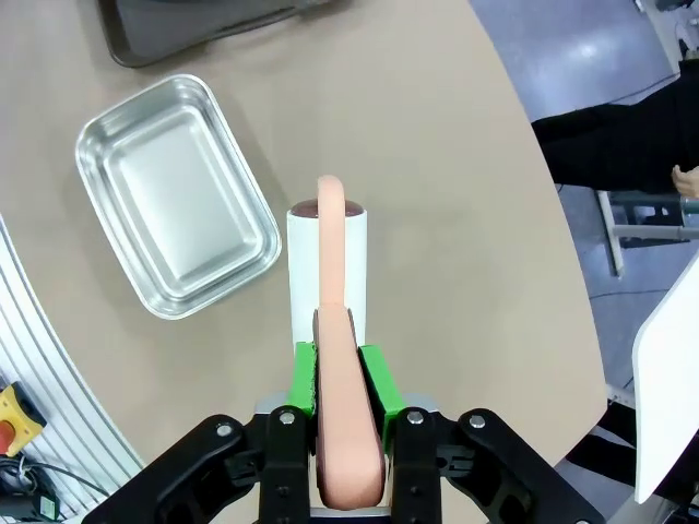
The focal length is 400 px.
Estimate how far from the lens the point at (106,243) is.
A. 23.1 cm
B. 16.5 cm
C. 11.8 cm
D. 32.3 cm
D.
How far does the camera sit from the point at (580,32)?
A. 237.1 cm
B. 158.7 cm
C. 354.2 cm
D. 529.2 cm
B.
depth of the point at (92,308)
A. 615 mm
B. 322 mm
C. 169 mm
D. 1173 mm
B.
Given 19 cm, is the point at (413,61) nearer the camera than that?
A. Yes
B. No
B.
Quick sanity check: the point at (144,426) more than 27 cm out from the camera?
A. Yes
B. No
A.
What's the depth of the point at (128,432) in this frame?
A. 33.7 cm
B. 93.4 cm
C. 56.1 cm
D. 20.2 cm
A.
